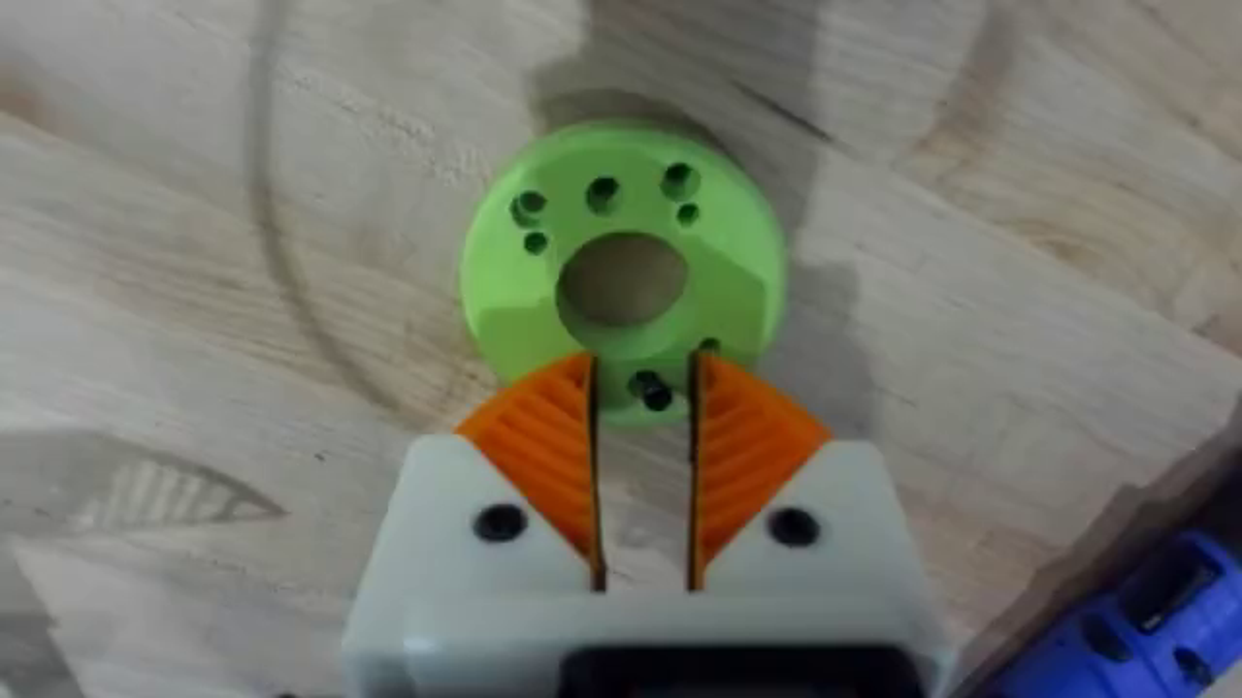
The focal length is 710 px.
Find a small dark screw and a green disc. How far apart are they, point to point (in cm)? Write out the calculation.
Small dark screw: pixel (501, 520), depth ≈ 14.3 cm
Green disc: pixel (614, 177), depth ≈ 17.5 cm
Offset in the image plane ≈ 8.0 cm
Depth offset = 17.5 - 14.3 = 3.2 cm
Straight-line distance = √(offset in the image plane² + depth offset²) = √(8.0² + 3.2²) = 8.6 cm
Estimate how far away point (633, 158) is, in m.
0.172
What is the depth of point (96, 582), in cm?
25.9
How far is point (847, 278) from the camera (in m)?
0.212
